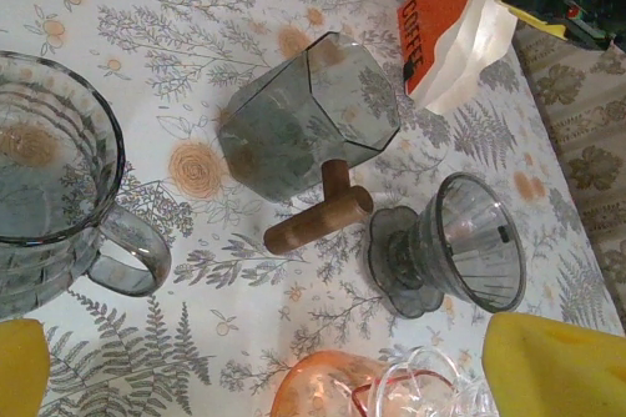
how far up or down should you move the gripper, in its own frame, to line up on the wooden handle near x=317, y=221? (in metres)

The TCP, moving up or down in gripper coordinates to center on the wooden handle near x=317, y=221, needs to go 0.088 m down.

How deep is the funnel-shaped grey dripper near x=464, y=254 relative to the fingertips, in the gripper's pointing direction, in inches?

Close to 10.3 in.

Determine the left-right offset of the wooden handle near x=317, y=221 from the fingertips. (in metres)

Best guess: 0.034 m to the right.

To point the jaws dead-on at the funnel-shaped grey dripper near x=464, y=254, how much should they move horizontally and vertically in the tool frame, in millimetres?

Move 171 mm to the right and 174 mm down.

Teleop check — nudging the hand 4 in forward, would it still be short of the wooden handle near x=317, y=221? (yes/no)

Yes

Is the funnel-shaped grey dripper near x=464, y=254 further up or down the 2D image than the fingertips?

In the 2D image, the funnel-shaped grey dripper near x=464, y=254 appears further up.

